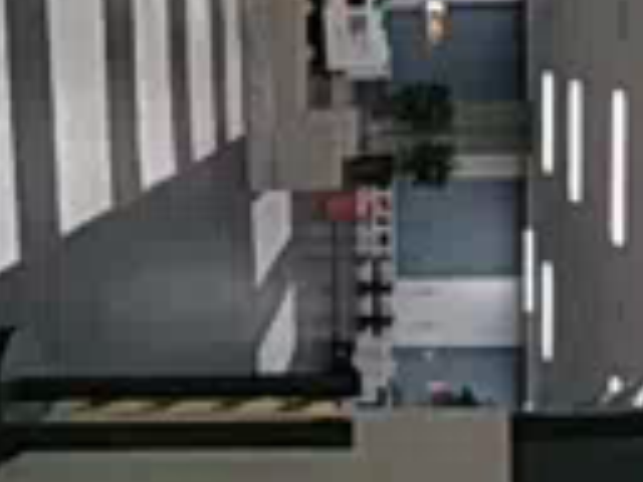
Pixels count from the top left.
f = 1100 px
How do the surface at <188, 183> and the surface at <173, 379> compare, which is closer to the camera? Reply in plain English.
Measured from the camera, the closer of the surface at <188, 183> and the surface at <173, 379> is the surface at <173, 379>.
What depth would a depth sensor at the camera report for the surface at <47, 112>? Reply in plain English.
From the viewpoint of this photo, the surface at <47, 112> is 3.07 m away.
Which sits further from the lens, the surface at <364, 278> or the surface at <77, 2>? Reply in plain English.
Looking at the surface at <77, 2> and the surface at <364, 278>, the one further back is the surface at <364, 278>.
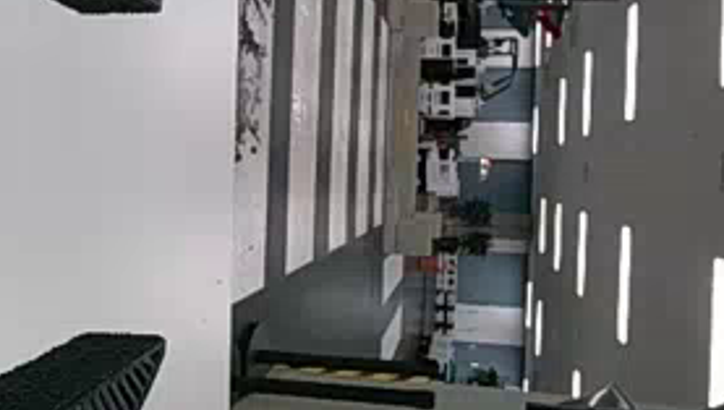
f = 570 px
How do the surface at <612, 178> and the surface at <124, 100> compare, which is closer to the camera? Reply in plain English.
Measured from the camera, the closer of the surface at <612, 178> and the surface at <124, 100> is the surface at <124, 100>.
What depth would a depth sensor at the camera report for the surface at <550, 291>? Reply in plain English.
From the viewpoint of this photo, the surface at <550, 291> is 10.99 m away.
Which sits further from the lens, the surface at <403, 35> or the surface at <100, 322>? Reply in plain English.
Looking at the surface at <100, 322> and the surface at <403, 35>, the one further back is the surface at <403, 35>.
